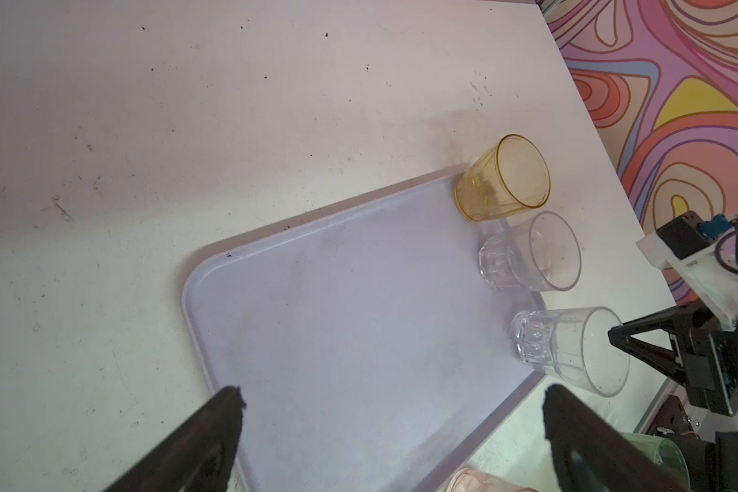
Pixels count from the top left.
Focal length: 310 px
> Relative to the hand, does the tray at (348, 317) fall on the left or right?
left
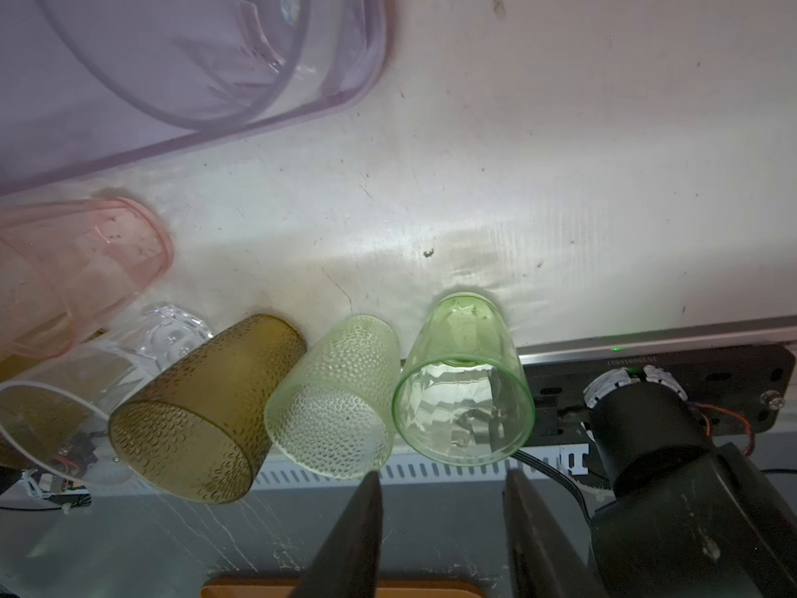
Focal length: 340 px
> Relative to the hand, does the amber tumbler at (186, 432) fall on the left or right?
left
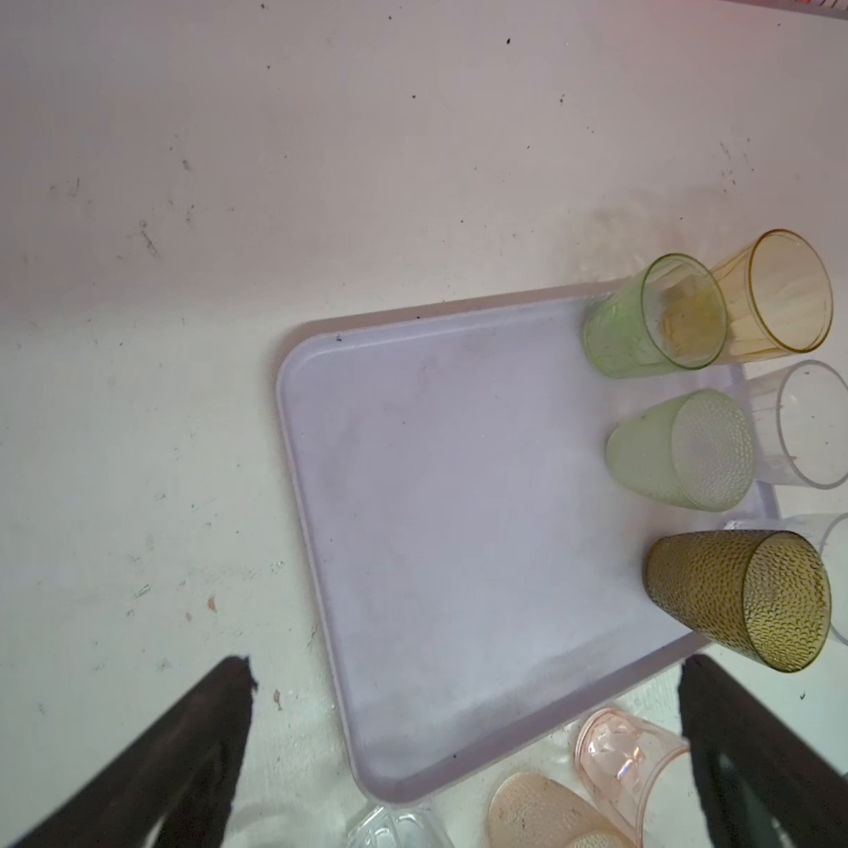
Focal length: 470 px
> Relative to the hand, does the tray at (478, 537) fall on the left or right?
right
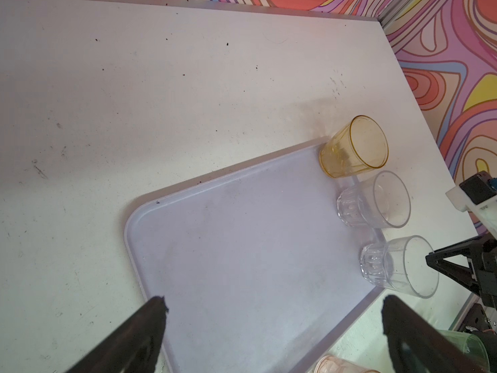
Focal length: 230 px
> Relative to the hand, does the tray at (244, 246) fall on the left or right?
left
